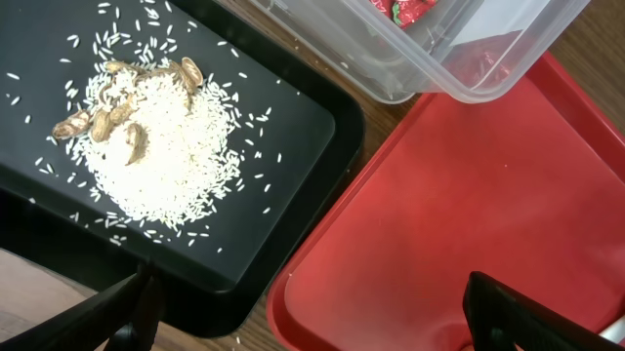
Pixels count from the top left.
### Would the gripper have to move left or right to meet the black tray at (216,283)?
left

### Can you tell how far the black tray is from the camera in inches? Roughly is fine.
10 inches

